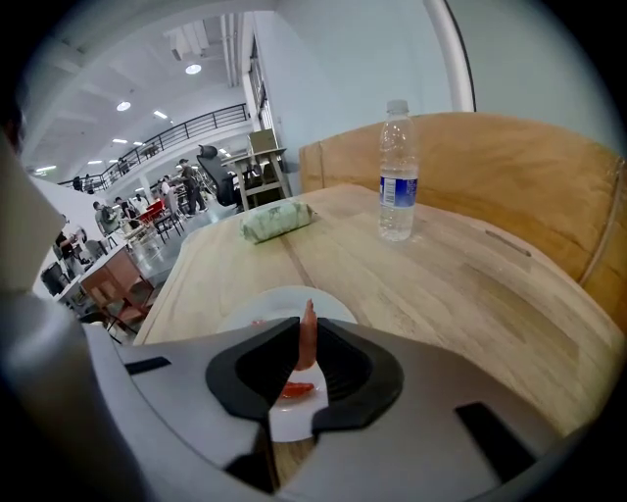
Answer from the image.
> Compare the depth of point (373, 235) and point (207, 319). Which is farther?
Farther: point (373, 235)
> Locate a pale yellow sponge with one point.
There isn't a pale yellow sponge in this view.
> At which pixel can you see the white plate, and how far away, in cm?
(264, 305), 17.4 cm
